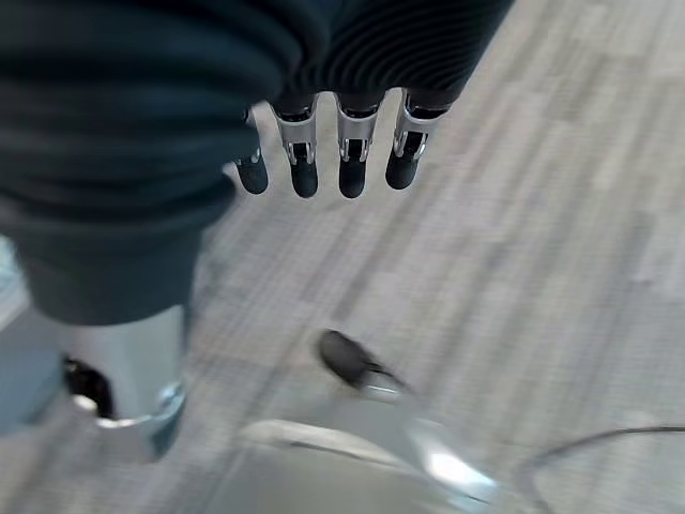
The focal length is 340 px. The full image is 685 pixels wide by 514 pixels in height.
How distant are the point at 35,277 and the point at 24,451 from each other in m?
0.713

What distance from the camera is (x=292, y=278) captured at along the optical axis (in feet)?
2.080

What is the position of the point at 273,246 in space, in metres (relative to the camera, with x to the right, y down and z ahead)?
(-0.102, -0.051, 0.648)

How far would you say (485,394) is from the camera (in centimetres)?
58.9

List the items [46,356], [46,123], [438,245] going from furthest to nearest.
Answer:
[438,245], [46,356], [46,123]

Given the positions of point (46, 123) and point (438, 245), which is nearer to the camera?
point (46, 123)

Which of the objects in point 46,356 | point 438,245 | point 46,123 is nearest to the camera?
point 46,123

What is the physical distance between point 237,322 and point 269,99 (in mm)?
580

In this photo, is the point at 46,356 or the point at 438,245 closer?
the point at 46,356

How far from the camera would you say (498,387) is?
59.2 centimetres

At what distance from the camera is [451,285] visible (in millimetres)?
634

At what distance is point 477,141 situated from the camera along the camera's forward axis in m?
0.713

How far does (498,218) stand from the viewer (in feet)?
2.193

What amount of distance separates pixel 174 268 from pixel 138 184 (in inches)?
1.45

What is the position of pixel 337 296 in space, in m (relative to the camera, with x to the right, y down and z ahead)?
(0.021, 0.042, 0.628)

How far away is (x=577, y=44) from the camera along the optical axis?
0.779 meters

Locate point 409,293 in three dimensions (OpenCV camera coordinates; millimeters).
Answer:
(156, 39, 634)

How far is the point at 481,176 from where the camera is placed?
692 mm

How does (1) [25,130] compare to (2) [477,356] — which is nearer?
(1) [25,130]

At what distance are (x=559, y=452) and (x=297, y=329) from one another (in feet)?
1.604

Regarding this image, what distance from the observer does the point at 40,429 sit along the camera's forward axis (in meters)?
0.566

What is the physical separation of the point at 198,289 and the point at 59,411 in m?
0.300

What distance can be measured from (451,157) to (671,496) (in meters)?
0.712
